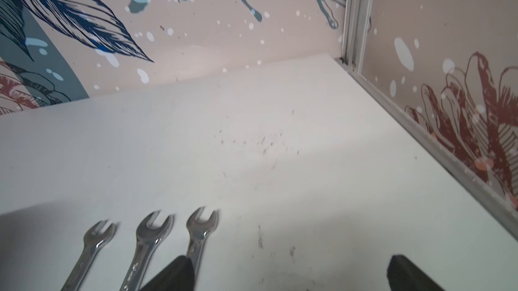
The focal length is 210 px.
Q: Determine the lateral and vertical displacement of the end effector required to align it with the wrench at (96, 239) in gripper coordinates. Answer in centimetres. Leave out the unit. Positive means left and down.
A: (18.9, 7.6)
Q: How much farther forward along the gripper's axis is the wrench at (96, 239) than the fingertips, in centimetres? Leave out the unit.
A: 7.8
